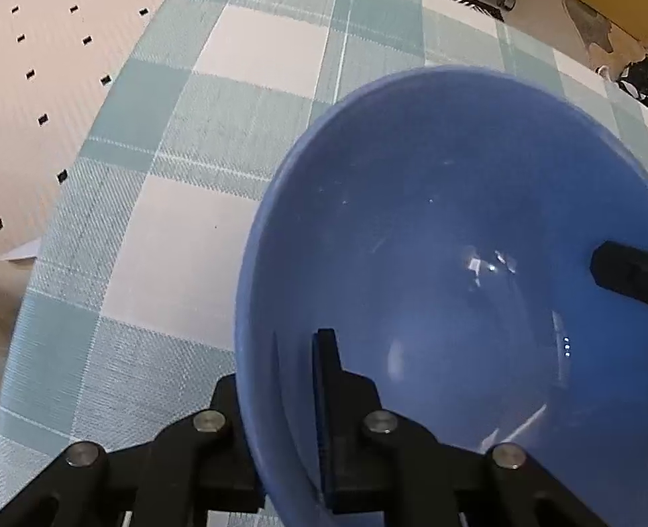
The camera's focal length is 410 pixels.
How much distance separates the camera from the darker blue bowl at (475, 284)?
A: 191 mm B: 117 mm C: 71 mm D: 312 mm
A
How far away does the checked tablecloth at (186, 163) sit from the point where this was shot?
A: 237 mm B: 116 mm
A
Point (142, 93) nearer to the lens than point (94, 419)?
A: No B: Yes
A
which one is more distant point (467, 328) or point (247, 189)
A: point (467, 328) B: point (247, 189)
B
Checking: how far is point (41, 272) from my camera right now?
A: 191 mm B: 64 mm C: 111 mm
A
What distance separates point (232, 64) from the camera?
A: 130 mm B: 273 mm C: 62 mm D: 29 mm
B
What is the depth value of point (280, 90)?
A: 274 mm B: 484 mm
A
